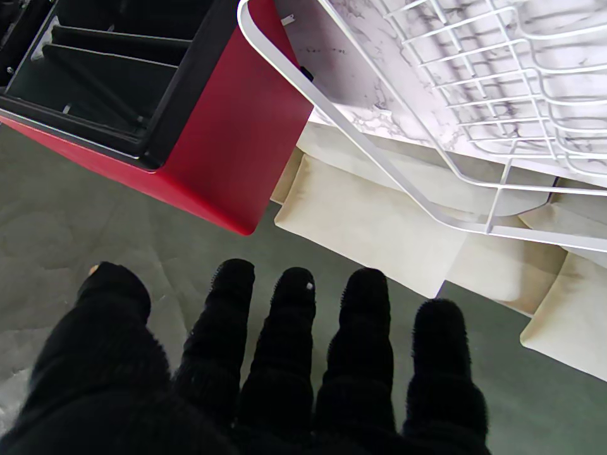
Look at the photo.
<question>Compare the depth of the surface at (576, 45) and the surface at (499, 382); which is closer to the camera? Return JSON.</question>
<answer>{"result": "surface at (576, 45)"}</answer>
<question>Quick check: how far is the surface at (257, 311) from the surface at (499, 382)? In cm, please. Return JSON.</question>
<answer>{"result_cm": 38.9}</answer>
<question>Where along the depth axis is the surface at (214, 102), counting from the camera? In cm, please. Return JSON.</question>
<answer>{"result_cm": 26.5}</answer>
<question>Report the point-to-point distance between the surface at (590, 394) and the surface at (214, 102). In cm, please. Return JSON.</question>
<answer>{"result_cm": 59.1}</answer>
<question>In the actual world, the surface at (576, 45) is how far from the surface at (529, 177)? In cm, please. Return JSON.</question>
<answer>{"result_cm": 27.7}</answer>
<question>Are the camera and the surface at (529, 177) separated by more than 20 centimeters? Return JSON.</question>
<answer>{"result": true}</answer>
